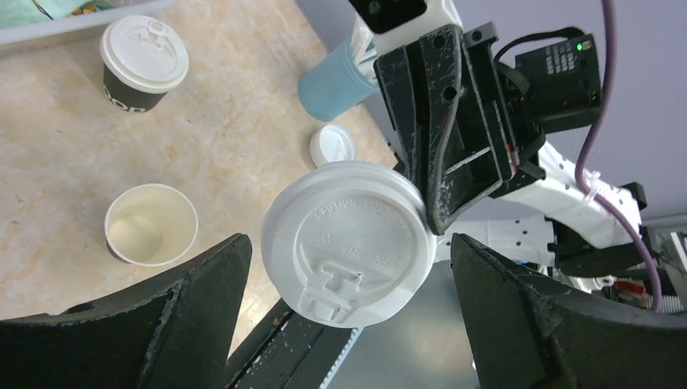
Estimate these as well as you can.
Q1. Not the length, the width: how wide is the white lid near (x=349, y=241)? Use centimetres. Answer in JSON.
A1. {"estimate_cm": 8.0}

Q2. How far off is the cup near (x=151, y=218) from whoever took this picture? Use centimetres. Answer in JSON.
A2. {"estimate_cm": 46.0}

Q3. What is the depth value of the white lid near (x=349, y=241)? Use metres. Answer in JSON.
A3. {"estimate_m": 0.165}

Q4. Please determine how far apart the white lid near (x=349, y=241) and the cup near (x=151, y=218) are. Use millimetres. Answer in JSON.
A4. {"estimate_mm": 395}

